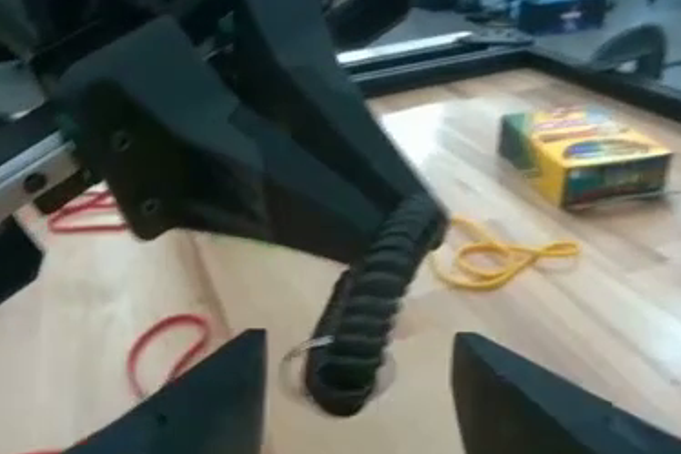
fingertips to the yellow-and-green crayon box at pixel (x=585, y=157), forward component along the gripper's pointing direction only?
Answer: 26.5 cm
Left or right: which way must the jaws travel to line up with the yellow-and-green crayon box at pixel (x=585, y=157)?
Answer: right
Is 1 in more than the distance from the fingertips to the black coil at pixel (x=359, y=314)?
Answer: yep
